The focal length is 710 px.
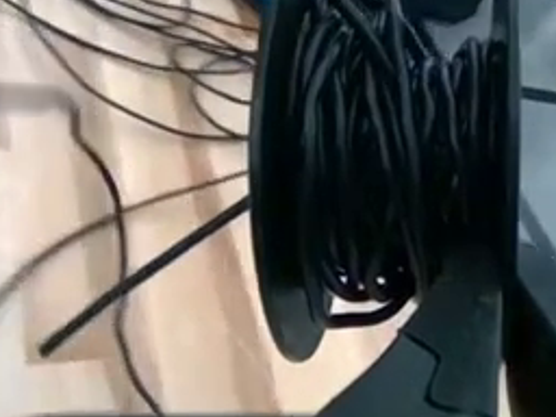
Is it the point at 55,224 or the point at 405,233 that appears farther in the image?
the point at 55,224

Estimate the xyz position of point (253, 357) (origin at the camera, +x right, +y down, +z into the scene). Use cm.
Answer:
(-0.8, 6.0, 29.9)

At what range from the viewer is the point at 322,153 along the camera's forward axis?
0.127 metres

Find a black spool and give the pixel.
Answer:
[385, 142]

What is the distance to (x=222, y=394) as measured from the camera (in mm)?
284

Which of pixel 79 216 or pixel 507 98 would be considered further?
pixel 79 216

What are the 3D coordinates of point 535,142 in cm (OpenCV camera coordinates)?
(80.4, -20.5, 209.5)

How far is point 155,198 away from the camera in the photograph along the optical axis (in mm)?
334

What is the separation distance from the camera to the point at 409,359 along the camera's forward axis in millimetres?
67

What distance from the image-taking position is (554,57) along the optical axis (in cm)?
256.4

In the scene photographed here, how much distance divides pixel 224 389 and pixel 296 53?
0.188m

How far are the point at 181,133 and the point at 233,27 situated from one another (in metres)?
0.106

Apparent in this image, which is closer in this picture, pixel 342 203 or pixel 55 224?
pixel 342 203

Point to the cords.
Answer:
(64,239)

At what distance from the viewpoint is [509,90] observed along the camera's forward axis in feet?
0.366

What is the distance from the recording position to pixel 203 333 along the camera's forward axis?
29.9 cm

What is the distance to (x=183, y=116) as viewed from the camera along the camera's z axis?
37.3cm

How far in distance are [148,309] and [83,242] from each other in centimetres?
3.9
